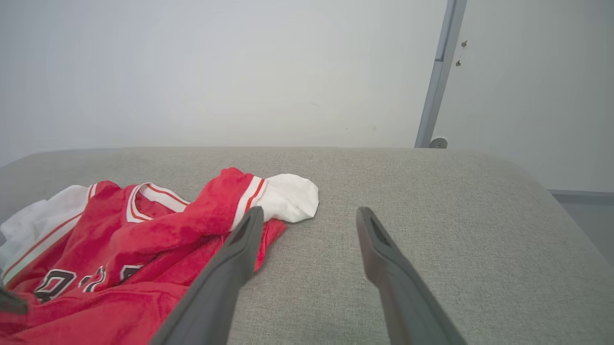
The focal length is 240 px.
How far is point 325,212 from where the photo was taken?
0.278 meters

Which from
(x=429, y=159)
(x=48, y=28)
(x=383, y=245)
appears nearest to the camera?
(x=383, y=245)

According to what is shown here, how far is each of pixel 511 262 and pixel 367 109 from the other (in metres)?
0.353

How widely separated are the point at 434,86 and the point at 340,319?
0.466m

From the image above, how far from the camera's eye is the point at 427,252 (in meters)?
0.231

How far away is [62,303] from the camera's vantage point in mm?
178

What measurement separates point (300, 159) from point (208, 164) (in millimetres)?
147

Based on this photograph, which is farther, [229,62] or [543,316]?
[229,62]

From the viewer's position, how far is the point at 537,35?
1.325 ft

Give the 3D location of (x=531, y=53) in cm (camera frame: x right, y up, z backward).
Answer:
(42.3, 22.4, -42.3)

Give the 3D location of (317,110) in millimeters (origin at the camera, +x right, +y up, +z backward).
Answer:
(25, 131, -502)

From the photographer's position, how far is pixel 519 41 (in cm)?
41.5

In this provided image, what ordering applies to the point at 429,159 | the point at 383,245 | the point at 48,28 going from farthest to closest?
1. the point at 48,28
2. the point at 429,159
3. the point at 383,245

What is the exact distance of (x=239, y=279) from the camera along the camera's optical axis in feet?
0.251

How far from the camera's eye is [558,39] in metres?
0.402

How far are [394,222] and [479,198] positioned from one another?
0.118m

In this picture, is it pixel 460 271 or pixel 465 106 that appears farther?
pixel 465 106

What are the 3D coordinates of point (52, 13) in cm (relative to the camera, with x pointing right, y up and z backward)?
(-51.0, 32.1, -43.7)

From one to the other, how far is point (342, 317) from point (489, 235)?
0.581 feet

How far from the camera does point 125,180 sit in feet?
1.191

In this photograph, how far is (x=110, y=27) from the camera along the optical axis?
446 mm

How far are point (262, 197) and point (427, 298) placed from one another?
0.197 metres
